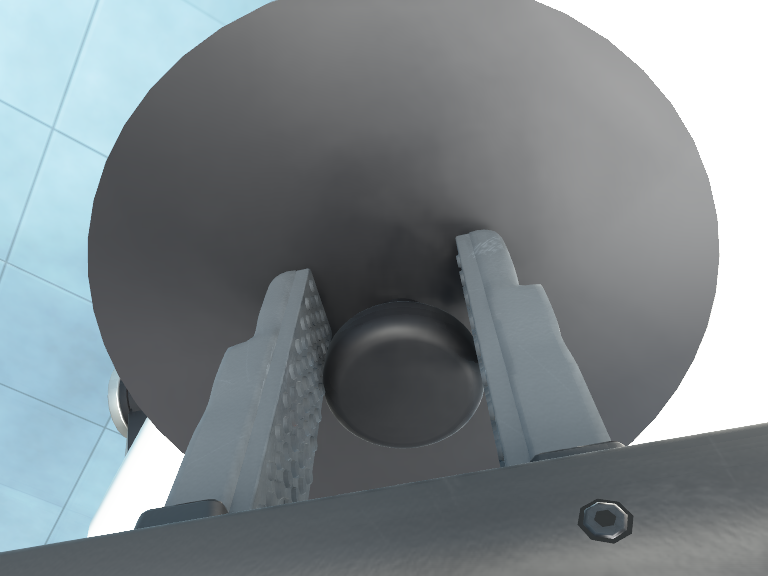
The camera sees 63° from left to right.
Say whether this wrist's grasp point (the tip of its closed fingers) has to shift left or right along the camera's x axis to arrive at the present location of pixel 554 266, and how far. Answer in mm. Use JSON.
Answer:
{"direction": "right", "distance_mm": 40}

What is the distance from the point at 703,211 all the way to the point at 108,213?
0.141 metres

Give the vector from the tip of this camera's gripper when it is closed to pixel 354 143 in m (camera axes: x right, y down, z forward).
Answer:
(-0.008, -0.032, -0.016)

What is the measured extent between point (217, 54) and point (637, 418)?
145 millimetres

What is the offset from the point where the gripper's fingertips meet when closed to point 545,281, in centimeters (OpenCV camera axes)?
(3.8, -0.1, 0.0)

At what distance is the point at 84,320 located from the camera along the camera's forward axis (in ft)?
4.087

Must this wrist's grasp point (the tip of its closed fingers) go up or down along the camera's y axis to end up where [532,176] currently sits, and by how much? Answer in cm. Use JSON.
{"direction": "up", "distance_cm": 2.5}

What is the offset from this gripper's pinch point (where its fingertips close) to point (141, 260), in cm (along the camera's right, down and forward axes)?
(-6.1, -0.6, 0.0)

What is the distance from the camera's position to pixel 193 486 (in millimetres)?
92

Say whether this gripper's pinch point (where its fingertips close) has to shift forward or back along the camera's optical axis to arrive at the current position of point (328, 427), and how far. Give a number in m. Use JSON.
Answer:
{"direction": "forward", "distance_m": 0.023}

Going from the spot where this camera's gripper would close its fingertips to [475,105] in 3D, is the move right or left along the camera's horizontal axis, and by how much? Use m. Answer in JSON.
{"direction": "right", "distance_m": 0.018}

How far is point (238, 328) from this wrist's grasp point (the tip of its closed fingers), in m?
0.041

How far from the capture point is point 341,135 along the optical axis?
136 millimetres

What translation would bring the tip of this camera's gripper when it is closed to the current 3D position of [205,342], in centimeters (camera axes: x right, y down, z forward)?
(-4.9, 1.5, 1.1)

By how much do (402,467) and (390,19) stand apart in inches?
4.82

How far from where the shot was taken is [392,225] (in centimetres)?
14.5

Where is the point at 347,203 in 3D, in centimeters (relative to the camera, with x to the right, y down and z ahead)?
(-0.8, -1.9, 14.3)

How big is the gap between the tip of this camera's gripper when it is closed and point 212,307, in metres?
0.046

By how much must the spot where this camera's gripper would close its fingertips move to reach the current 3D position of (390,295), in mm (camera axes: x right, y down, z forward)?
(0, 2, 1)

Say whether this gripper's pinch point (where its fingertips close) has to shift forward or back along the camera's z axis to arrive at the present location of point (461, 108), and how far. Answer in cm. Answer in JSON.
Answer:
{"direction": "back", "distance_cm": 1.9}
